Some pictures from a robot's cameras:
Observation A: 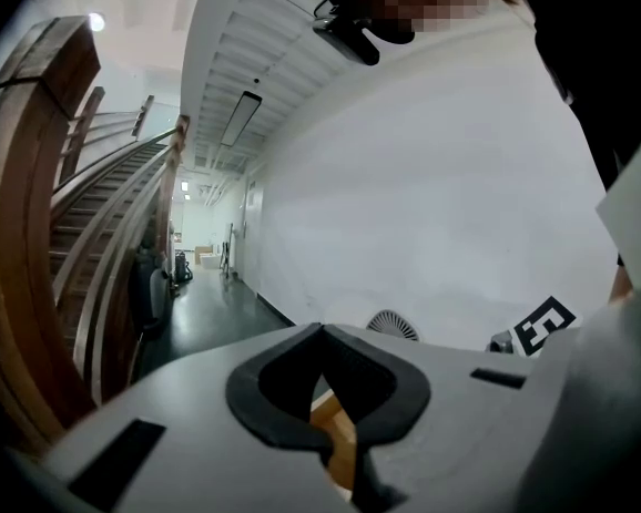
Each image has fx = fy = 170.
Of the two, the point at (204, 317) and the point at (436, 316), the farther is the point at (204, 317).
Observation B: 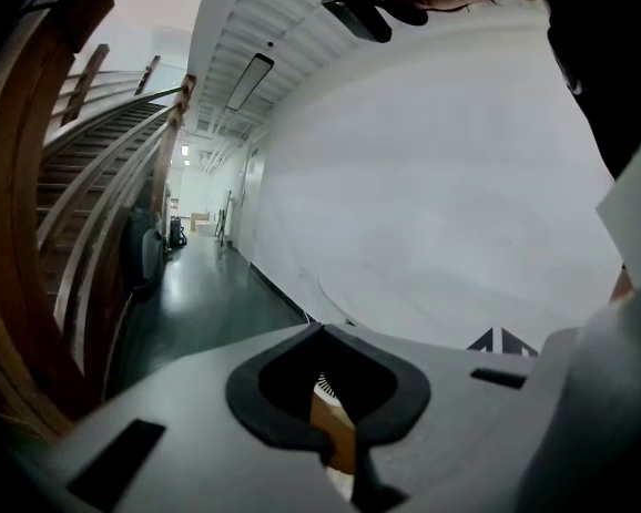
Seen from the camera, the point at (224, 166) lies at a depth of 12.5 feet.
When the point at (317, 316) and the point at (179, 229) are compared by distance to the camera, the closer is the point at (317, 316).
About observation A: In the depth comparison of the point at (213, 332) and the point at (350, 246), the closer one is the point at (350, 246).
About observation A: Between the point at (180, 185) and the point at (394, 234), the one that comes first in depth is the point at (394, 234).
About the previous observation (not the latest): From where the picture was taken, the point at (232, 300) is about 7.2 feet away.
